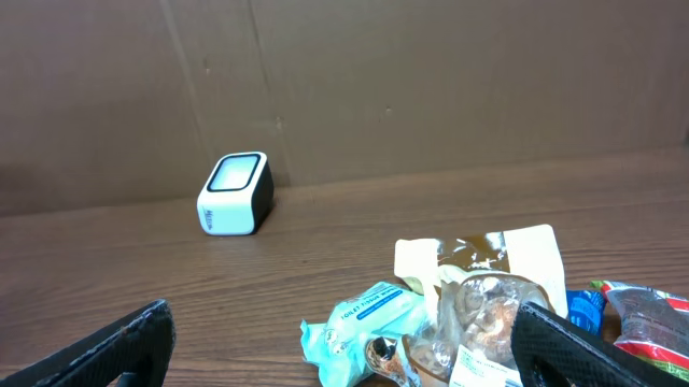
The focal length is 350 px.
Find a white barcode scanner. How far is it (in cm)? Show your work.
Position in the image: (235, 194)
Edge pixels: (199, 194), (273, 194)
Size in the image = 273 - 199 = 74 px
Real size ≈ 11.5 cm
Distance = focal length × real size / size in the image = 350 × 11.5 / 74 = 54.4 cm
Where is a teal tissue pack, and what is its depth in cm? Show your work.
Position in the image: (371, 316)
Edge pixels: (311, 363), (424, 303)
Size in the image = √((424 - 311)² + (363 - 303)²) = 128 px
Real size ≈ 10.5 cm
Distance = focal length × real size / size in the image = 350 × 10.5 / 128 = 28.7 cm
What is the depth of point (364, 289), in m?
0.374
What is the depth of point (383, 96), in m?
0.579
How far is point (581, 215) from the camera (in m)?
0.431
